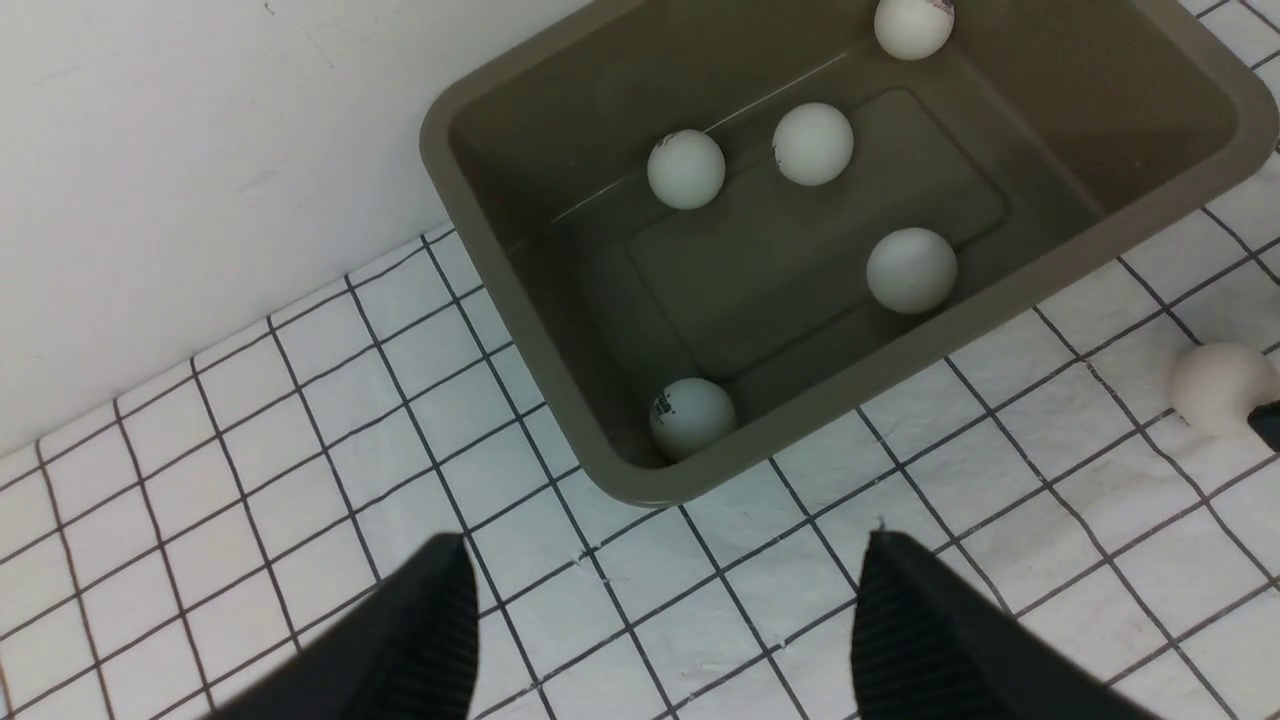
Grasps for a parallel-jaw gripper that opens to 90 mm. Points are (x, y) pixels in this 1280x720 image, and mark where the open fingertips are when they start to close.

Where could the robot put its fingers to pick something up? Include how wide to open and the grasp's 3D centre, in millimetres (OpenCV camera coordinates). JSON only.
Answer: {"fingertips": [[754, 161], [870, 157]], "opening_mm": 60, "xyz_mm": [88, -111, 472]}

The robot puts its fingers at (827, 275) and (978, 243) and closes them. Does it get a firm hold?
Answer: Yes

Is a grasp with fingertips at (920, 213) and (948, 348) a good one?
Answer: No

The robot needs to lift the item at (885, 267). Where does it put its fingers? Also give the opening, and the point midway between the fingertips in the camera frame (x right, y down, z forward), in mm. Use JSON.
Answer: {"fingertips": [[833, 294], [973, 248]], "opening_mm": 70, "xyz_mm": [127, -49, 441]}

